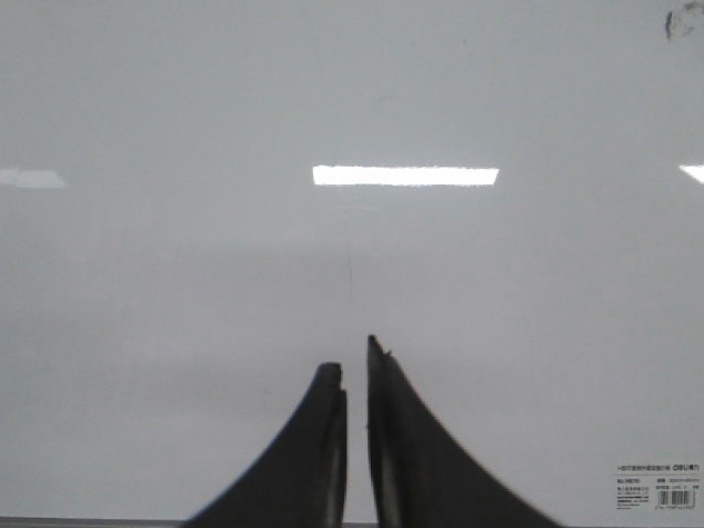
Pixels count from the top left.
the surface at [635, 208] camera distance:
28.6 cm
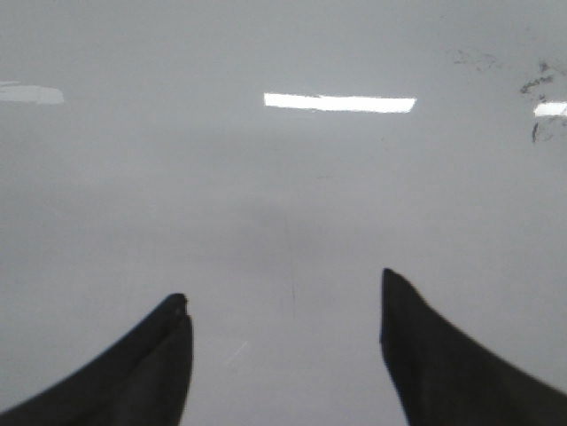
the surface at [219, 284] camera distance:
33.4 cm
